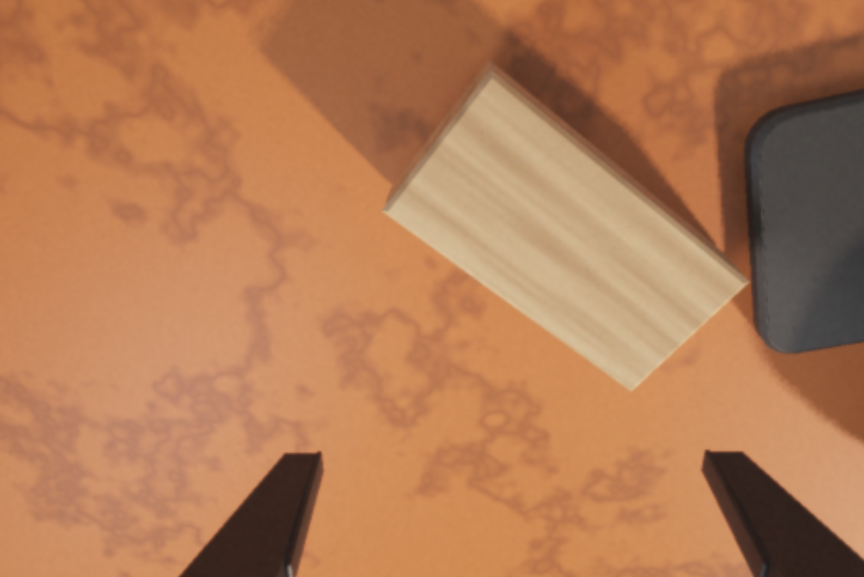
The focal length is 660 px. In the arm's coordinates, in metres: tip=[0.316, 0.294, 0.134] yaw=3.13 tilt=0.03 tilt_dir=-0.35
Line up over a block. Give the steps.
Block: at (561, 231)
Spot straight below the gripper: (499, 283)
Gap right in the image ≈ 0.015 m
Gap up in the image ≈ 0.025 m
Image right, in the arm's axes = (cos(yaw), sin(yaw)) = (cos(3.13), sin(3.13)) = (-1.000, 0.012)
Image up, in the arm's axes = (-sin(yaw), cos(yaw)) = (-0.012, -1.000)
Move = gap right * image right + gap up * image up = 0.015 * (-1.000, 0.012) + 0.025 * (-0.012, -1.000) = (-0.015, -0.025) m
New position = tip + move = (0.316, 0.294) + (-0.015, -0.025) = (0.301, 0.269) m
Length of the move = sqrt((-0.015)^2 + (-0.025)^2) = 0.029 m
Lined up before the move (within 0.02 m)? 0.029 >= 0.02, so no
